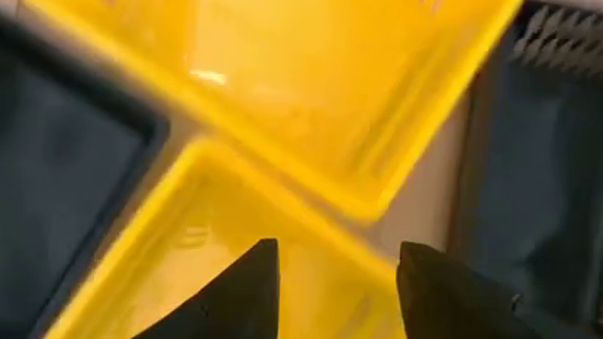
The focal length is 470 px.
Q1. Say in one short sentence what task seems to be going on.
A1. The gripper seems to be moving over a group of open containers, perhaps to pick something up or put it down, but the exact task isn't clear.

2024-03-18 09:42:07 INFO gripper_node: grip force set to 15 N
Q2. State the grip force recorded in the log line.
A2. 15 N

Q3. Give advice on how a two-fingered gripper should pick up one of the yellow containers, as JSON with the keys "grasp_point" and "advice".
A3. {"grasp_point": "rim", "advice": "Put one finger on each side of a wall, close gently and lift slowly, keeping the container level."}

Q4. Camera distance of the surface at (x=63, y=187)? Tell me briefly.
A4. About 0.216 m.

Q5. Measure how far the surface at (x=496, y=200) and the surface at (x=545, y=5) are from each other. Answer in a sentence.
A5. It comes to 0.095 m.

Q6. Measure how far the surface at (x=39, y=322) and the yellow basket at (x=176, y=257) are from each other. Tell me briefly.
A6. Around 0.069 m.

Q7. Is the yellow basket at (x=176, y=257) nearer the camera than the surface at (x=545, y=5) is? (yes/no)
A7. No.

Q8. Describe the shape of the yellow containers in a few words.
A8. Rectangular with rounded corners

